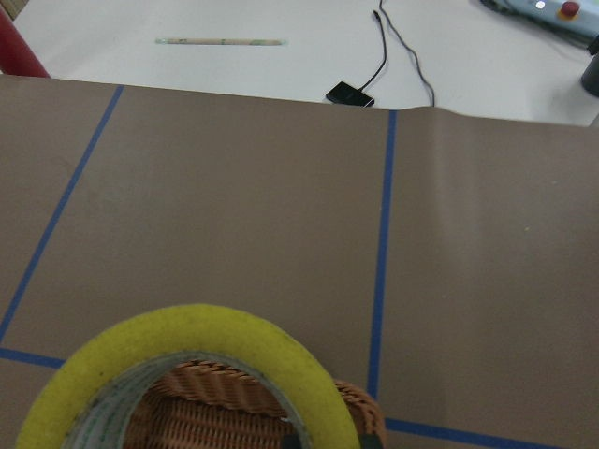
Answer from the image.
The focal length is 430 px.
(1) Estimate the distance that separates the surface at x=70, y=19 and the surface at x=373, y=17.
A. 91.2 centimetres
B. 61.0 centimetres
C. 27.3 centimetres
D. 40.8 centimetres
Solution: B. 61.0 centimetres
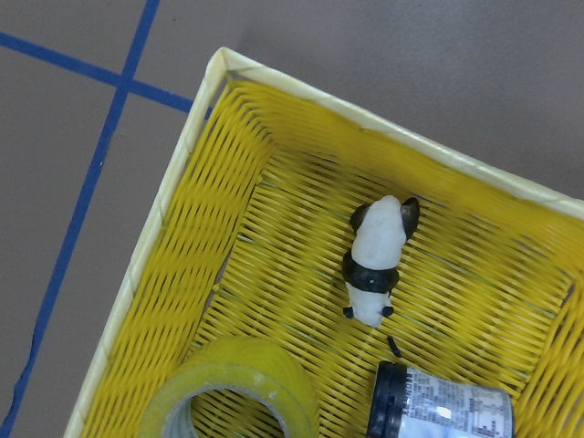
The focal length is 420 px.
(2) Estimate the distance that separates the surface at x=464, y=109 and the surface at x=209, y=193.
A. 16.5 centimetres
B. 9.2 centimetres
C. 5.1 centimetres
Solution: A. 16.5 centimetres
